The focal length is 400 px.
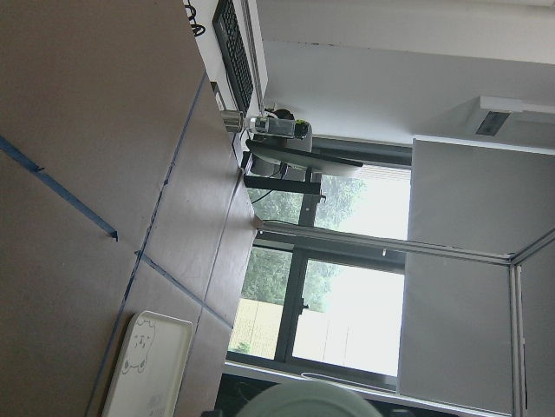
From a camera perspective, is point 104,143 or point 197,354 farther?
point 197,354

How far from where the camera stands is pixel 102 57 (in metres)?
0.489

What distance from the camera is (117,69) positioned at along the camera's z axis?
0.522 metres

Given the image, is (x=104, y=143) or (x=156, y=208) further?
(x=156, y=208)

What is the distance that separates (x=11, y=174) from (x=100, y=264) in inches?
7.78

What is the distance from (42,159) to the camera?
416 millimetres

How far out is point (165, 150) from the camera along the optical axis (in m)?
0.688

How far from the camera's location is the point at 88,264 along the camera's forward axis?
0.519 meters

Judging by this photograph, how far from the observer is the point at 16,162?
1.254 feet

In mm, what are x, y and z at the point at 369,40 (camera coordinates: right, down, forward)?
(523, -968, 2294)

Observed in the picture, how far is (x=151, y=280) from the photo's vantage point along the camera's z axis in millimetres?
704

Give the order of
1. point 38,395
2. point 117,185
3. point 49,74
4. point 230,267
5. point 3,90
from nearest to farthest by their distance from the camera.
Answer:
point 3,90
point 49,74
point 38,395
point 117,185
point 230,267

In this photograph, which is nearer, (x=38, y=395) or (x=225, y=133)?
(x=38, y=395)

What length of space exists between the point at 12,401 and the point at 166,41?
52.6 cm

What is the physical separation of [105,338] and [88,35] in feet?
1.330

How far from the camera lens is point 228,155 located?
105.3 cm

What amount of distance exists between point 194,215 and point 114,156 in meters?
0.342

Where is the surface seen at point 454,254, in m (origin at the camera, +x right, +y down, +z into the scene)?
(0.620, 0.154, 1.415)

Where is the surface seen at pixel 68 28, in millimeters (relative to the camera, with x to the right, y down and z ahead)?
(-222, -194, 427)

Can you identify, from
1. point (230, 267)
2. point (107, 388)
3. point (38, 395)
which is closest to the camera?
point (38, 395)

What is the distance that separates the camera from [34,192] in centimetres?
41.1

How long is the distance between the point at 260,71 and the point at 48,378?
4.620ft

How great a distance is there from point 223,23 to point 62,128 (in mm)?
808
